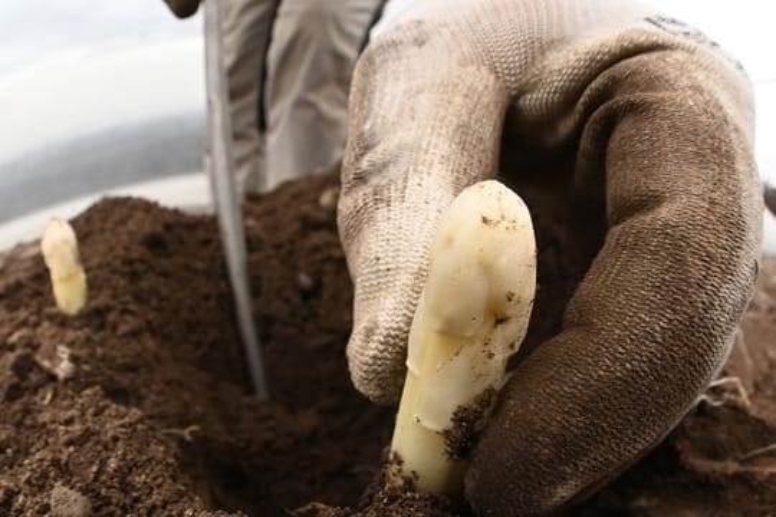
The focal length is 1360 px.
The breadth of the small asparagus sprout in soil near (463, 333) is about 0.025 metres.
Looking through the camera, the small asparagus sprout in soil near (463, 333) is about 0.323 metres away.
